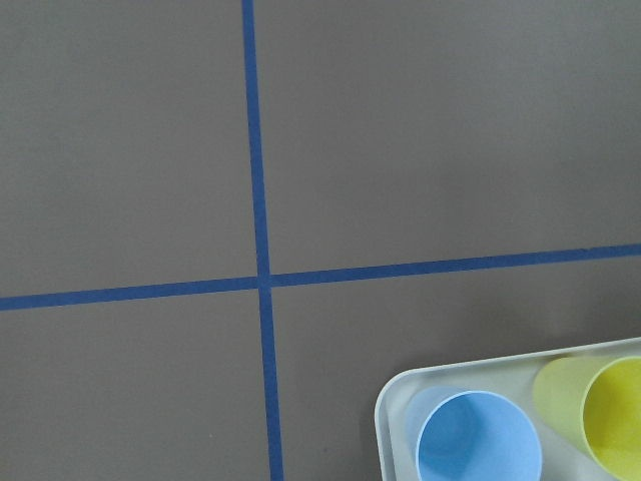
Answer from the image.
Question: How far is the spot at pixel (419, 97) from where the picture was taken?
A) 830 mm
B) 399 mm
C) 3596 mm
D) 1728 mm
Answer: B

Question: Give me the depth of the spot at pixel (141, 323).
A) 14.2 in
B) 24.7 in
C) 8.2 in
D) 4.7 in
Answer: A

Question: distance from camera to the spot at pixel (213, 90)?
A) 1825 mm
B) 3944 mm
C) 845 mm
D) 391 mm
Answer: D

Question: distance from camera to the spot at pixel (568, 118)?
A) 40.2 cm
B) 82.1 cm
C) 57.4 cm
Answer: A

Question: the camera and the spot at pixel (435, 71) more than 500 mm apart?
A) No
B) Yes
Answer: A

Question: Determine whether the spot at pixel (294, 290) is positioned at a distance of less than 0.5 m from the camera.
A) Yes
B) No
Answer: A

